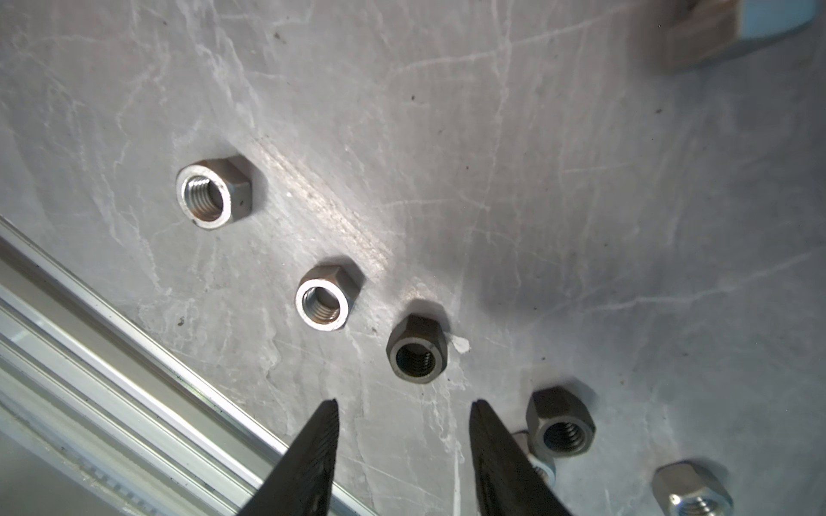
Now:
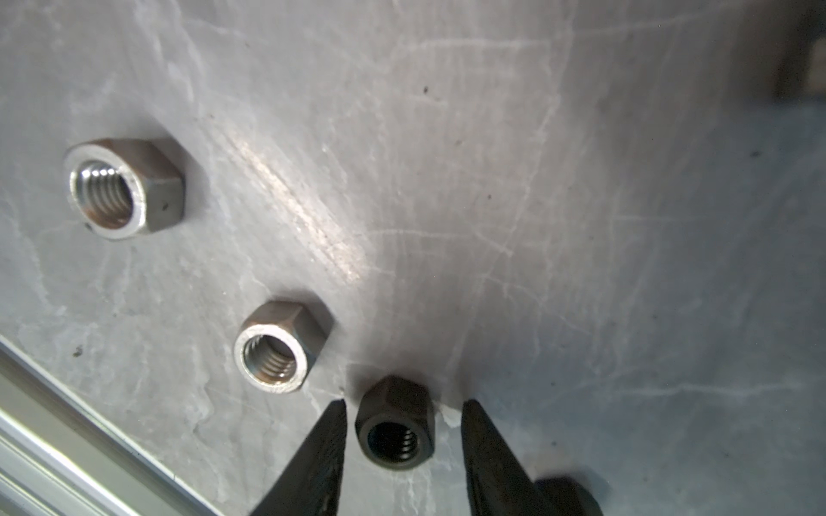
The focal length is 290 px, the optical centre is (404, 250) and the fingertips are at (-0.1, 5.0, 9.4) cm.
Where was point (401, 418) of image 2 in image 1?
[419, 340]
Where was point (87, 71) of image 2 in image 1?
[183, 116]
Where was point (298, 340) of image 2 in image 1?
[340, 289]
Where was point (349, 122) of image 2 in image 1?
[362, 127]
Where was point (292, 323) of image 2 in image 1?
[335, 277]
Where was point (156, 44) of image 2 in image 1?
[228, 91]
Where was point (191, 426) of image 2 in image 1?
[264, 373]
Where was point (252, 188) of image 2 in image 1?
[298, 183]
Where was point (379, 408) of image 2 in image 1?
[403, 334]
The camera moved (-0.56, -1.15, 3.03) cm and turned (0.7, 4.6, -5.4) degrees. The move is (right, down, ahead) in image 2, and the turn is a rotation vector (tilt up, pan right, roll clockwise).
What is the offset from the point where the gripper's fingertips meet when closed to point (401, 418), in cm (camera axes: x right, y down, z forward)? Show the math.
Same point in image 1: (419, 340)
Lens distortion: small
Without the rotation = (419, 340) rotated by (-0.7, -4.6, 5.4) degrees = (387, 344)
Shift in y = 344 - 418 = -74 px
Pixels from centre = 344 - 250 = 94 px
Depth = (focal length * move down - pixels from centre * move ahead) / shift = (290 * (-1.15) - 94 * 3.03) / (-74) = (-333.5 - 284.82) / (-74) = -618.32 / (-74) = 8.4 cm
Right of the camera: about -0.1 cm
Down from the camera: about 4.5 cm
Offset = (right, down, depth) - fingertips = (-0.1, 4.5, 8.4) - (-0.1, 5.0, 9.4) = (0.0, -0.5, -1.0) cm
Between the fingers? yes
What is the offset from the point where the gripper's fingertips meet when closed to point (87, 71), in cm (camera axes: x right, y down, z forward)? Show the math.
Same point in image 1: (183, 116)
Lens distortion: small
Without the rotation = (183, 116) rotated by (-0.7, -4.6, 5.4) degrees = (160, 89)
Shift in x = 160 - 87 = 73 px
Pixels from centre = 160 - 404 = -244 px
Depth = (focal length * move right - pixels from centre * move ahead) / shift = (290 * (-0.56) - (-244) * 3.03) / 73 = (-162.4 - (-739.32)) / 73 = 576.92 / 73 = 7.9 cm
Right of the camera: about -8.6 cm
Down from the camera: about -4.6 cm
Offset = (right, down, depth) - fingertips = (-8.6, -4.6, 7.9) - (-0.1, 5.0, 9.4) = (-8.5, -9.6, -1.5) cm
Between the fingers? no
